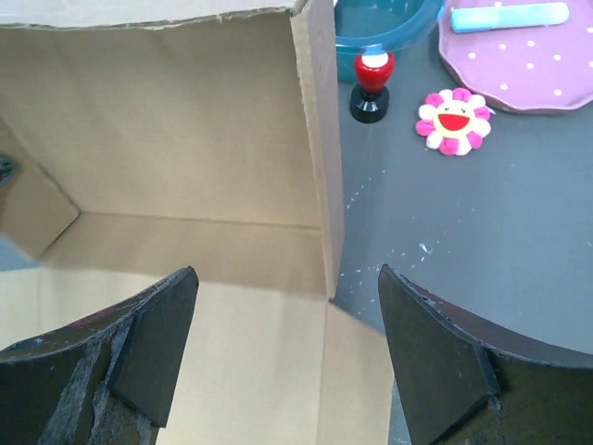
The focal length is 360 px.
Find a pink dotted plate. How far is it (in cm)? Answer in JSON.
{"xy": [528, 69], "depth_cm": 37.7}
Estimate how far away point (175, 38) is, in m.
0.20
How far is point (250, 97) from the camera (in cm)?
21.8
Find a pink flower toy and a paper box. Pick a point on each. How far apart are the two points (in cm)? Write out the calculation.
Pink flower toy: at (454, 124), depth ≈ 35.9 cm
Paper box: at (170, 133), depth ≈ 25.2 cm
Difference across the image ≈ 24.8 cm
Depth difference = 35.9 − 25.2 = 10.7 cm
Total distance = √(difference across the image² + depth difference²) = √(24.8² + 10.7²) = 27.0 cm
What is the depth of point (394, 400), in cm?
30.8
